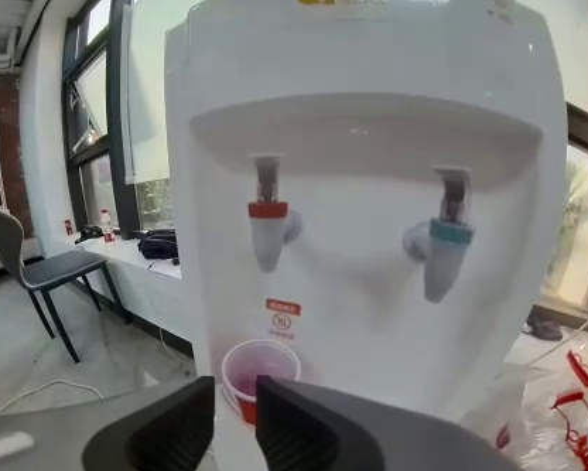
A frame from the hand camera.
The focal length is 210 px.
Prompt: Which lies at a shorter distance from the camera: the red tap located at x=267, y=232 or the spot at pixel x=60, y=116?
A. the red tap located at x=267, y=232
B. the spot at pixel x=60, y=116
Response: A

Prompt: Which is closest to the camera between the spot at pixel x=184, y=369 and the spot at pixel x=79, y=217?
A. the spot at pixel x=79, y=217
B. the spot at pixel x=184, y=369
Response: B

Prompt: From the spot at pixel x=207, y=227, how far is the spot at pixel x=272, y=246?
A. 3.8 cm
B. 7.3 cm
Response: B

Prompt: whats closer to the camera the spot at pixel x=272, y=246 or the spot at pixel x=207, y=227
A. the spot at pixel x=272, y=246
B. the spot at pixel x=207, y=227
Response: A

